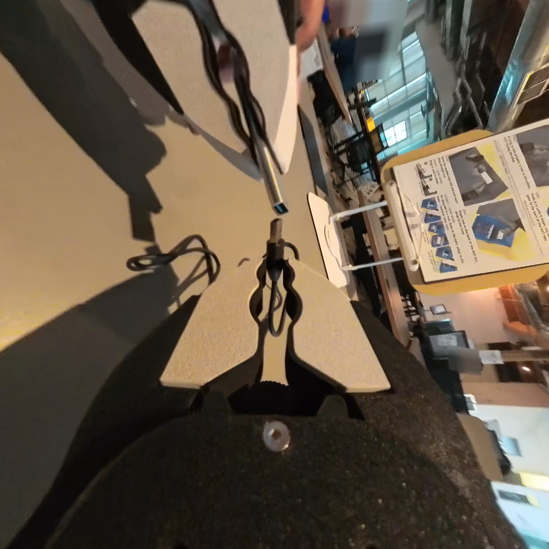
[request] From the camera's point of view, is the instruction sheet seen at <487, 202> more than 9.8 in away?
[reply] yes
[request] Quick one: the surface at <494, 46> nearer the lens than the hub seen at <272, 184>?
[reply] no
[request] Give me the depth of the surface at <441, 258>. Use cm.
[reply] about 48.6 cm
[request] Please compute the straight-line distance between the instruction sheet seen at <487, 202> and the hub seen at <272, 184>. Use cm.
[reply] about 57.5 cm
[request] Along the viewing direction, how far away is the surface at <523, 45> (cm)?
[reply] about 277.9 cm
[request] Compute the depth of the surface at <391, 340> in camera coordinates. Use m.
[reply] about 0.079 m
